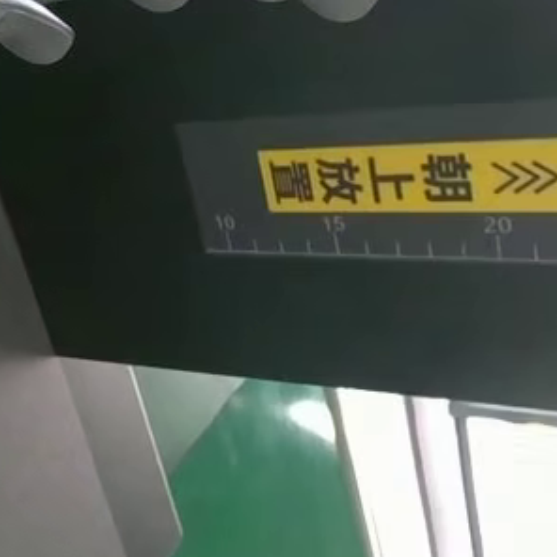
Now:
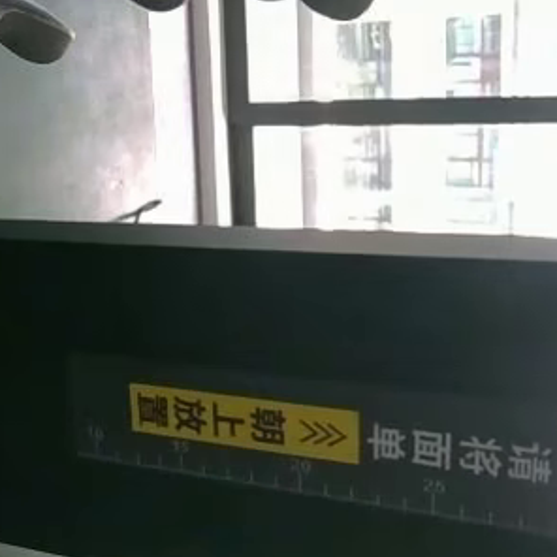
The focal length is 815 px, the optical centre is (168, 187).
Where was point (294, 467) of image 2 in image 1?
[489, 229]
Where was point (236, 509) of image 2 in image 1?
[415, 294]
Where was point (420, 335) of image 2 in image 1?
out of view
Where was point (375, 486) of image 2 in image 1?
out of view
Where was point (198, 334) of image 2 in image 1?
[336, 69]
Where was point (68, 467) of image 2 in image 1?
[200, 270]
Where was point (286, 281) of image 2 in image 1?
out of view
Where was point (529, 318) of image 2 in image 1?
out of view
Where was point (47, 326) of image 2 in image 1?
[147, 99]
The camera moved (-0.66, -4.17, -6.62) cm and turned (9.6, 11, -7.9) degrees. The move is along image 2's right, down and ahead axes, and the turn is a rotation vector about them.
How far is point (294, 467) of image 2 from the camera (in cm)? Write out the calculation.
In image 1: (489, 229)
Lens distortion: small
Without the rotation = (489, 229) rotated by (-9.6, -11, 7.9) degrees = (307, 395)
Parallax in y = 395 - 467 = -72 px
Pixels from centre = 395 - 187 = 208 px
Depth = (focal length × move down - pixels from centre × move ahead) / parallax = (815 × (-4.17) - 208 × (-6.62)) / (-72) = (-3398.55 - (-1376.96)) / (-72) = -2021.59 / (-72) = 28.1 cm
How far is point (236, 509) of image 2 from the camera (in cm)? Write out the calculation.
In image 1: (415, 294)
Lens distortion: small
Without the rotation = (415, 294) rotated by (-9.6, -11, 7.9) degrees = (232, 453)
Parallax in y = 453 - 509 = -56 px
Pixels from centre = 453 - 187 = 266 px
Depth = (focal length × move down - pixels from centre × move ahead) / parallax = (815 × (-4.17) - 266 × (-6.62)) / (-56) = (-3398.55 - (-1760.92)) / (-56) = -1637.63 / (-56) = 29.2 cm
